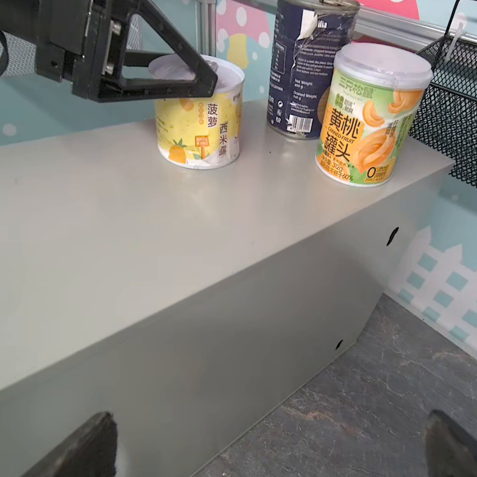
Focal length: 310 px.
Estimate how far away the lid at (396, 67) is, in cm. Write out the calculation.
True size: about 7.2 cm
Edge pixels: (335, 57), (431, 74)
Size in the image = sqrt((431 - 335)^2 + (74 - 57)^2) = 97 px
Distance = focal length * true size / size in the image = 310 * 7.2 / 97 = 23.0 cm
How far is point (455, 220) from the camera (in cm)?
55.6
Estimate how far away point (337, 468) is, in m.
0.443
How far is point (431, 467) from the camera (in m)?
0.089
